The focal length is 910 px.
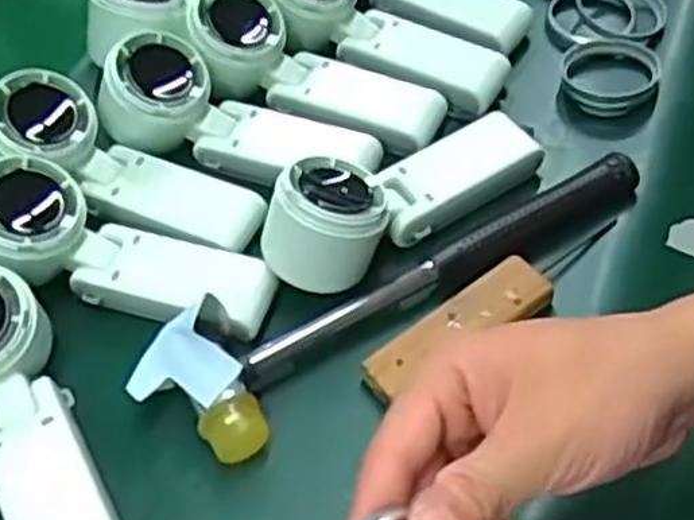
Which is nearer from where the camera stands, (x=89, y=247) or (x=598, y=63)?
(x=89, y=247)

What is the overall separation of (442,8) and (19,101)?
0.854ft

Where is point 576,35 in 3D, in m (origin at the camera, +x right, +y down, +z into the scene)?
(0.145, -0.142, 0.573)

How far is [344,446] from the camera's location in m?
0.447

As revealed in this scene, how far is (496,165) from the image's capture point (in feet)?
1.680

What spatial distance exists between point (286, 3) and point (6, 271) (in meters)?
0.229

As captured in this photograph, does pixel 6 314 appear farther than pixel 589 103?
No

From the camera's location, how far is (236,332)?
460 millimetres

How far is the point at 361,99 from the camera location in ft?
1.779

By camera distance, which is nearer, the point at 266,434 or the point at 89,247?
the point at 266,434

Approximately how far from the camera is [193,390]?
0.429m

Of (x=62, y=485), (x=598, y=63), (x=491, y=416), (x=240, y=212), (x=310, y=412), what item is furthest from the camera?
(x=598, y=63)

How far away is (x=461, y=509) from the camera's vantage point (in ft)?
0.916

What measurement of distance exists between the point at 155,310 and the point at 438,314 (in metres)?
0.146

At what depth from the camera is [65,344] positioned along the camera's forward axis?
47.4 centimetres

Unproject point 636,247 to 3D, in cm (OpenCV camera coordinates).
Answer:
(15.5, -0.7, 48.2)

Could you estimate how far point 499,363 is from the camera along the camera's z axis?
12.10 inches

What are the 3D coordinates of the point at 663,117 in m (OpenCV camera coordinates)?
(0.188, -0.084, 0.535)

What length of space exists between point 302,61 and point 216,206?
0.113 meters

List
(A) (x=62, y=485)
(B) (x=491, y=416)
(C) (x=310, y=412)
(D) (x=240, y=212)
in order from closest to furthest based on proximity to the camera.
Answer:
1. (B) (x=491, y=416)
2. (A) (x=62, y=485)
3. (C) (x=310, y=412)
4. (D) (x=240, y=212)

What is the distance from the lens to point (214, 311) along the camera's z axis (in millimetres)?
451

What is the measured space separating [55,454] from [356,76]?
27.5 cm

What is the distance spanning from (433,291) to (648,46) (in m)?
0.227
